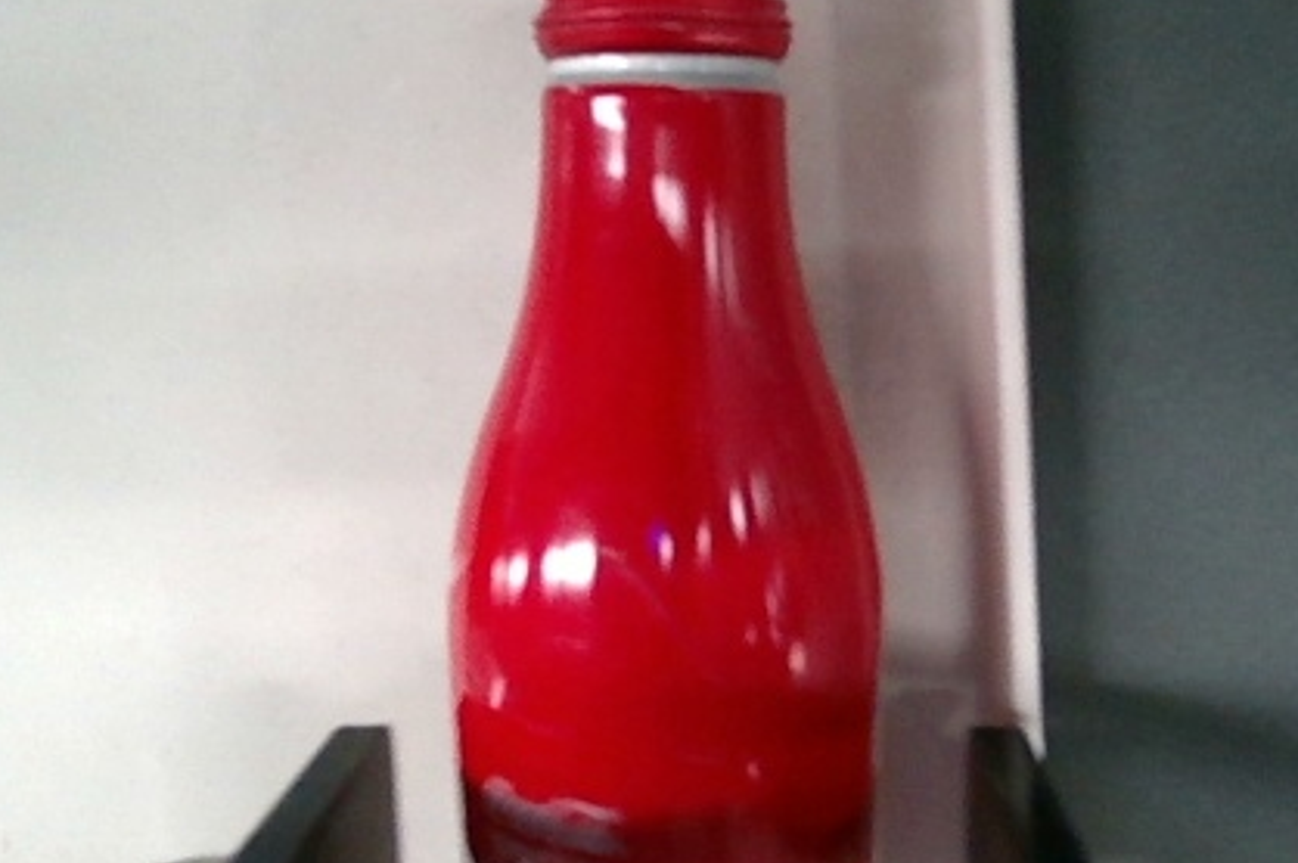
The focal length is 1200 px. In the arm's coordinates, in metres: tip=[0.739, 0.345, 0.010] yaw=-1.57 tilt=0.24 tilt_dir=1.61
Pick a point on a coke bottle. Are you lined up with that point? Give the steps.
Coke bottle: pixel (662, 637)
Where the gripper would land: (665, 769)
Gap right in the image: about 0.008 m
Gap up in the image: about 0.027 m
Image right, in the arm's axes = (cos(yaw), sin(yaw)) = (cos(-1.57), sin(-1.57)) = (0.001, -1.000)
Image up, in the arm's axes = (-sin(yaw), cos(yaw)) = (1.000, 0.001)
Move = gap right * image right + gap up * image up = 0.008 * (0.001, -1.000) + 0.027 * (1.000, 0.001) = (0.027, -0.008) m
New position = tip + move = (0.739, 0.345) + (0.027, -0.008) = (0.766, 0.337) m
Distance to move = sqrt(0.027^2 + (-0.008)^2) = 0.028 m
Lined up (within 0.02 m)? 0.028 >= 0.02, so no
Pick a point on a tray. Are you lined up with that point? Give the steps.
Tray: pixel (107, 296)
Where the gripper would land: (665, 769)
Gap right in the image: about -0.100 m
Gap up in the image: about 0.059 m
Image right, in the arm's axes = (cos(yaw), sin(yaw)) = (cos(-1.57), sin(-1.57)) = (0.001, -1.000)
Image up, in the arm's axes = (-sin(yaw), cos(yaw)) = (1.000, 0.001)
Move = gap right * image right + gap up * image up = -0.100 * (0.001, -1.000) + 0.059 * (1.000, 0.001) = (0.059, 0.100) m
New position = tip + move = (0.739, 0.345) + (0.059, 0.100) = (0.798, 0.445) m
Distance to move = sqrt(0.059^2 + 0.100^2) = 0.116 m
Lined up (within 0.02 m)? 0.116 >= 0.02, so no
